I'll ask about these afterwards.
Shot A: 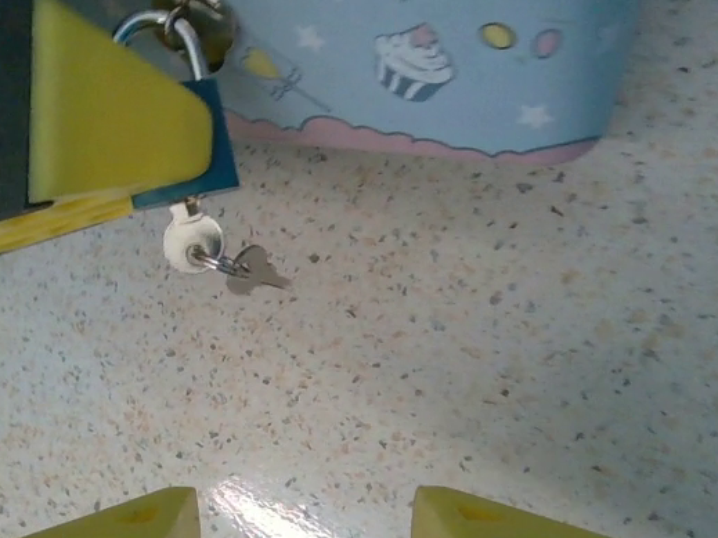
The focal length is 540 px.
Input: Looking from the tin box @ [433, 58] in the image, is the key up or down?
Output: Down.
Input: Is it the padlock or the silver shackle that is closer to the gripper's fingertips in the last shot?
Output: The padlock.
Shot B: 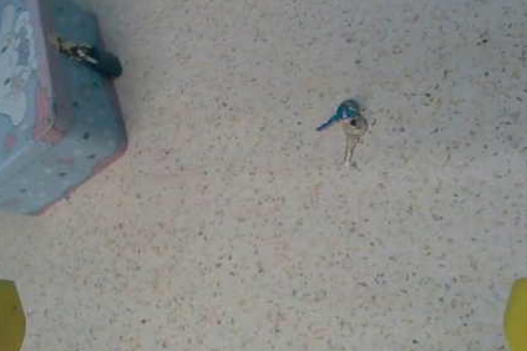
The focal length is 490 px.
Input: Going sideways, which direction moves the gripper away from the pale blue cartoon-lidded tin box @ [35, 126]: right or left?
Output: Right.
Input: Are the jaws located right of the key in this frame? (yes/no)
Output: No.
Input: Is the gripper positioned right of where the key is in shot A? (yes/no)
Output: Yes.
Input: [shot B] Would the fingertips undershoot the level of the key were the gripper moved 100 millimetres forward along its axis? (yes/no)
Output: Yes.
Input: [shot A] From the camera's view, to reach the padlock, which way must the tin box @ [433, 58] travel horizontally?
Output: Left.
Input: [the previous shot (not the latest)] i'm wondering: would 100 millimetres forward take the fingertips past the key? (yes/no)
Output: Yes.
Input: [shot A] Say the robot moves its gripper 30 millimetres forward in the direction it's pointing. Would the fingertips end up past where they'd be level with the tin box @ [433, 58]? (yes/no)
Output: No.
